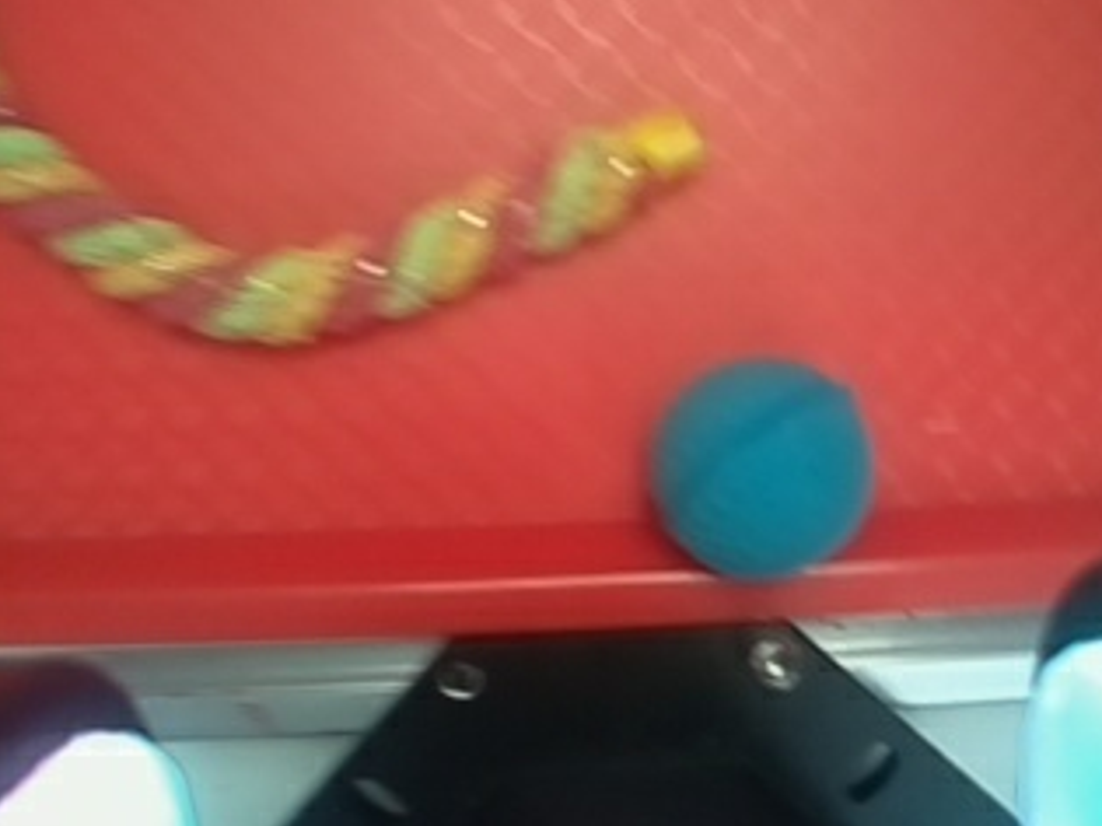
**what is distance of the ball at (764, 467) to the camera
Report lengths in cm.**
About 19.2 cm from the camera.

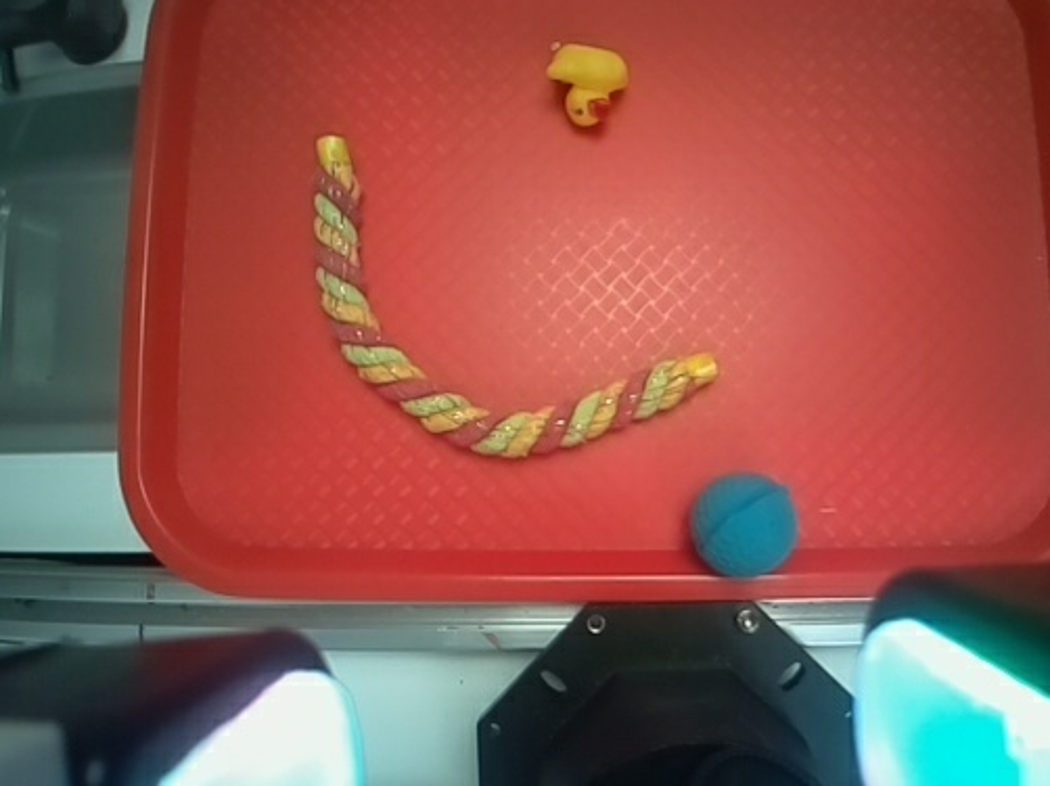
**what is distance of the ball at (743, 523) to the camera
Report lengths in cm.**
About 24.5 cm from the camera.

